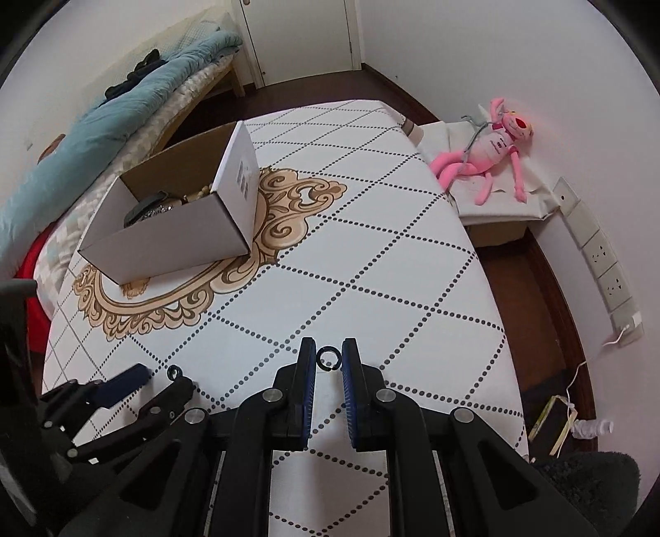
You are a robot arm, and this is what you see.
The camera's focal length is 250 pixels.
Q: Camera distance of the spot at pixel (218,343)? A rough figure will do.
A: 17 centimetres
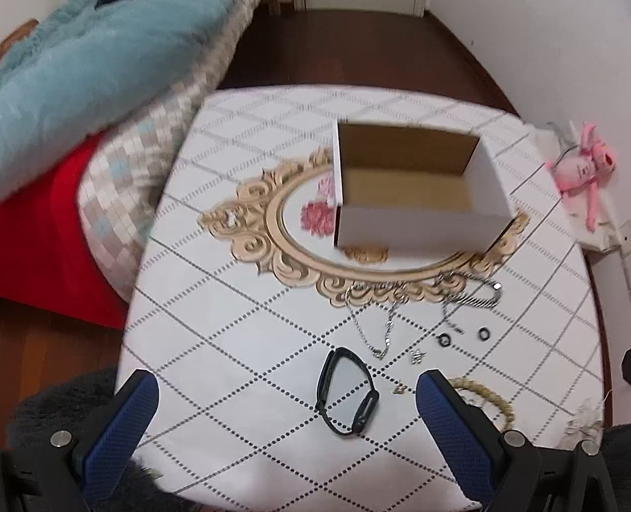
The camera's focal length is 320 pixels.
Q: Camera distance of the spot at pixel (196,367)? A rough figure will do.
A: 26 centimetres
